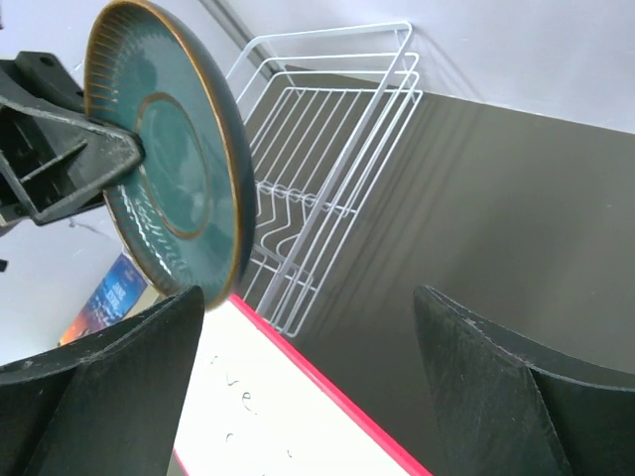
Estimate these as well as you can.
* **lens-to-surface at <606, 236> distance:** 14.0 inches
* **depth order the plate at <173, 164> vs the surface at <435, 428> - farther:** the surface at <435, 428>
* **the surface at <471, 89> camera range:** 18.5 inches
* **measured depth of the surface at <277, 157>:** 25.4 inches
* **measured depth of the surface at <37, 459>:** 2.4 inches
